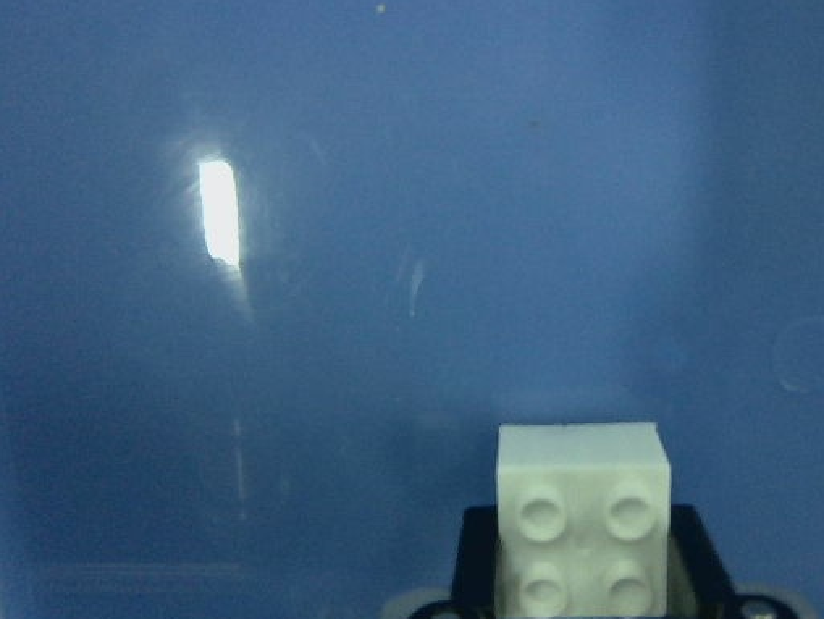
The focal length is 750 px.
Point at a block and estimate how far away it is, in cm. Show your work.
Pixel: (582, 487)
Edge pixels: (583, 425), (583, 616)
Size in pixels = 616 - 425 = 191 px
Actual size ≈ 3.6 cm
Distance from the camera = focal length × actual size / size in pixels = 750 × 3.6 / 191 = 14.1 cm
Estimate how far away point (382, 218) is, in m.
0.147
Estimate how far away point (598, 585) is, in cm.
14.2
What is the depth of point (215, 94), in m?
0.141
